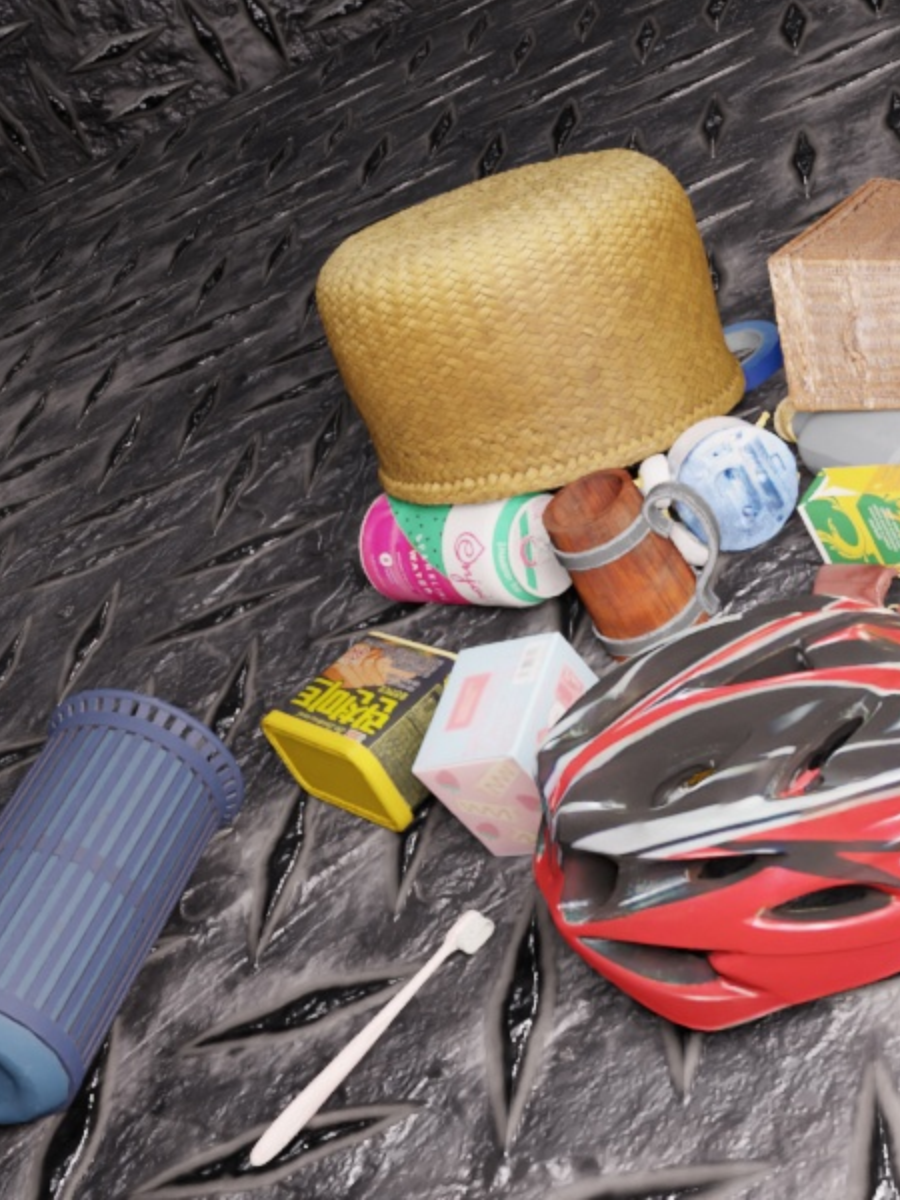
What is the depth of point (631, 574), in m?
1.167
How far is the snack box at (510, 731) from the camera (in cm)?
110.0
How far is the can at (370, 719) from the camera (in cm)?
122.6
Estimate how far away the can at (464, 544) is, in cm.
135.7
